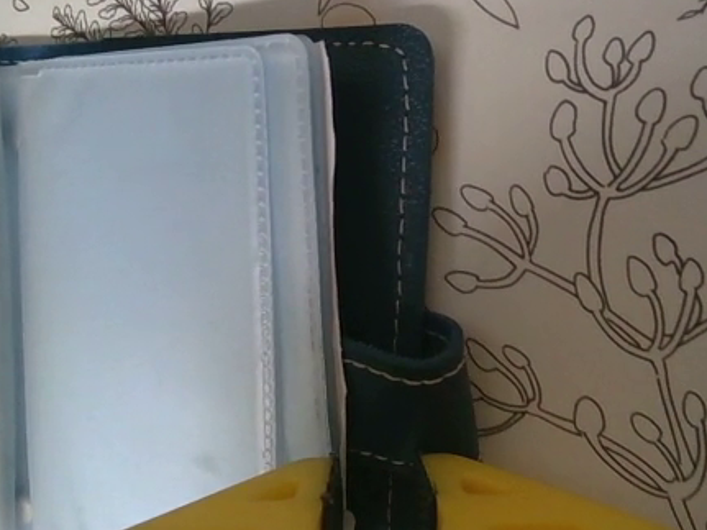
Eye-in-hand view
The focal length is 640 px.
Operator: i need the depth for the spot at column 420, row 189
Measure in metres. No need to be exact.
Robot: 0.09 meters.
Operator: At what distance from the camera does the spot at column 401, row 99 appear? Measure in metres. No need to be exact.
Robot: 0.09 meters.
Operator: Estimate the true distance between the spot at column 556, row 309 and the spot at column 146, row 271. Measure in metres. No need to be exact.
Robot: 0.06 meters.
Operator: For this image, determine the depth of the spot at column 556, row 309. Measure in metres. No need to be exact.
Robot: 0.09 meters.
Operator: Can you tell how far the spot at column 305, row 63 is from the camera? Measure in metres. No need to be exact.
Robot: 0.09 meters.
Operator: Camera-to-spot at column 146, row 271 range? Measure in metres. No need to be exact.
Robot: 0.10 meters.
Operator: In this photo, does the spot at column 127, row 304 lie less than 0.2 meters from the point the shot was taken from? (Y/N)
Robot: Y.
